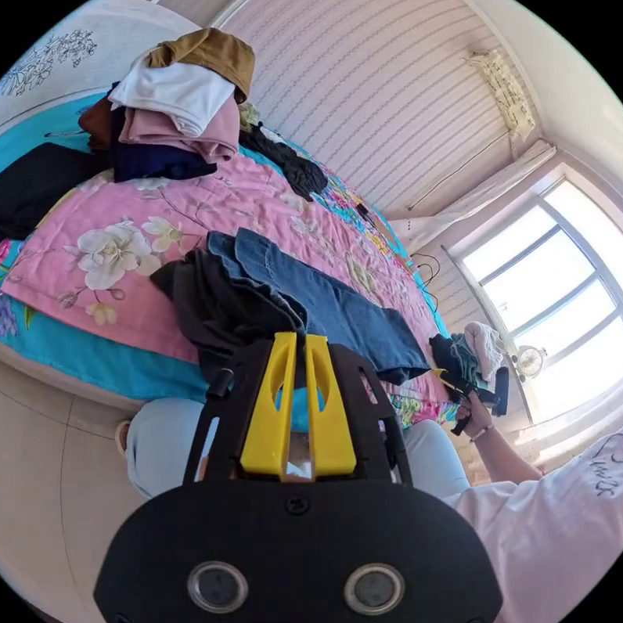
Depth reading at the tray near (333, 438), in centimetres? I can't see the tray here.
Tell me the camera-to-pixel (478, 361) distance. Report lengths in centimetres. Approximately 83.4 cm.
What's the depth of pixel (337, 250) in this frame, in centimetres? Approximately 88.4 cm.
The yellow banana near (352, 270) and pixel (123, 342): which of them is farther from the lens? I don't see a yellow banana.
